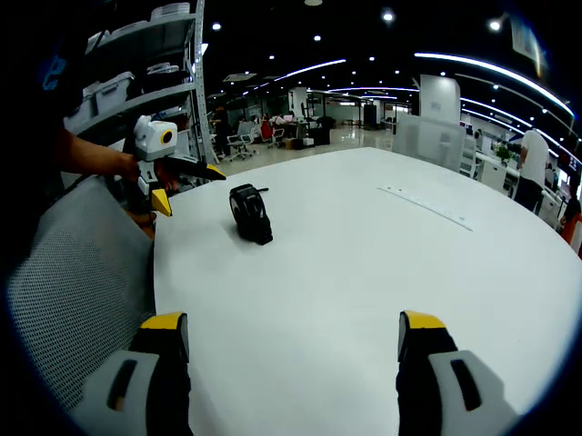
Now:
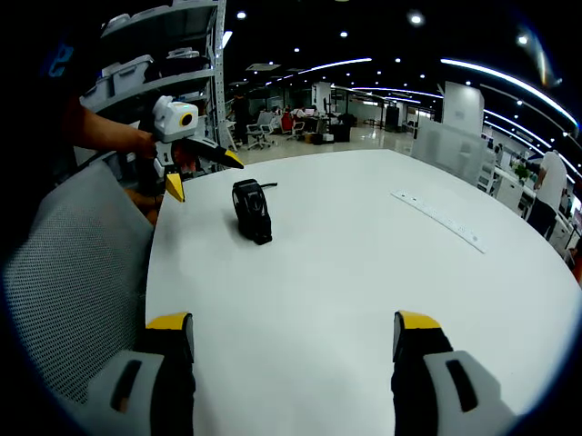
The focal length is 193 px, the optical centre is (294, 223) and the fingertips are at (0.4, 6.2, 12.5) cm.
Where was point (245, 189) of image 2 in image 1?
[243, 193]
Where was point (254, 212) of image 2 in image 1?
[253, 214]
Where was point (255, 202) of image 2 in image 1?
[253, 204]
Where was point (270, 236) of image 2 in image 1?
[271, 236]
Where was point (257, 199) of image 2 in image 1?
[256, 201]
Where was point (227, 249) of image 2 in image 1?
[228, 252]
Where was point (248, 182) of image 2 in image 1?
[245, 186]
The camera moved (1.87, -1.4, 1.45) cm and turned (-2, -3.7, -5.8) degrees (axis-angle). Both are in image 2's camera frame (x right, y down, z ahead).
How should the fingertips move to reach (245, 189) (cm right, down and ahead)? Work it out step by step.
In image 1: (243, 193)
Lens distortion: small
Corrected for the turn = (243, 193) rotated by (2, 3.7, 5.8) degrees = (259, 182)
Parallax in x = 259 - 245 = 14 px
Pixels from centre = 259 - 294 = -35 px
Depth = (focal length × move right - pixels from centre × move ahead) / parallax = (193 × 1.87 - (-35) × 1.45) / 14 = (360.91 - (-50.75)) / 14 = 411.66 / 14 = 29.4 cm
Right of the camera ≈ -7.9 cm
Down from the camera ≈ -5.5 cm
Offset = (right, down, depth) - fingertips = (-7.9, -5.5, 29.4) - (0.4, 6.2, 12.5) = (-8.3, -11.7, 16.9) cm
Is that point where the fingertips would close? no
